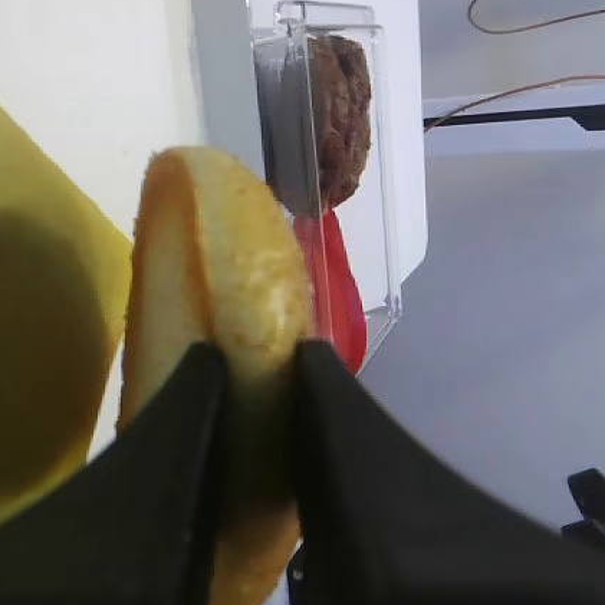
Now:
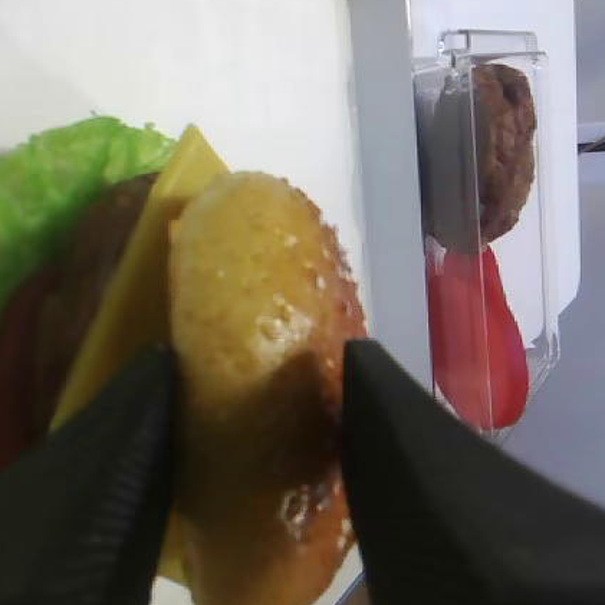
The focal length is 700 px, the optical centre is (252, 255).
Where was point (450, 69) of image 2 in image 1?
[287, 38]
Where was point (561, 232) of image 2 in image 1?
[408, 201]
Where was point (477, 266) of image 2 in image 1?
[319, 229]
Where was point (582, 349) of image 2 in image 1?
[437, 314]
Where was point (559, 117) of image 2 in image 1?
[404, 90]
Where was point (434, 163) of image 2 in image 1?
[274, 129]
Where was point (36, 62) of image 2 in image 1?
out of view
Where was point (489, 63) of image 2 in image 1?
[327, 35]
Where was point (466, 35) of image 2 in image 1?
[302, 5]
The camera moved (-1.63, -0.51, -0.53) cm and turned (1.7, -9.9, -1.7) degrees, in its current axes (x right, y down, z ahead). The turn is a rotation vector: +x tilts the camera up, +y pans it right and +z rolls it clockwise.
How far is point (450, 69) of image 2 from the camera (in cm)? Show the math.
Match in image 1: (287, 38)
Lens distortion: small
Without the rotation = (287, 38) rotated by (-1.7, 9.9, 1.7) degrees = (416, 59)
Parallax in x = 416 - 450 = -34 px
Pixels from centre = 416 - 252 = 164 px
Depth = (focal length · move right - pixels from centre · move ahead) / parallax = (700 · (-1.63) - 164 · (-0.53)) / (-34) = (-1141 - (-86.92)) / (-34) = -1054.08 / (-34) = 31.0 cm
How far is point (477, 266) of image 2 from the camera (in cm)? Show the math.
Match in image 1: (319, 229)
Lens distortion: small
Without the rotation = (319, 229) rotated by (-1.7, 9.9, 1.7) degrees = (445, 253)
Parallax in x = 445 - 477 = -32 px
Pixels from centre = 445 - 252 = 193 px
Depth = (focal length · move right - pixels from centre · move ahead) / parallax = (700 · (-1.63) - 193 · (-0.53)) / (-32) = (-1141 - (-102.29)) / (-32) = -1038.71 / (-32) = 32.5 cm
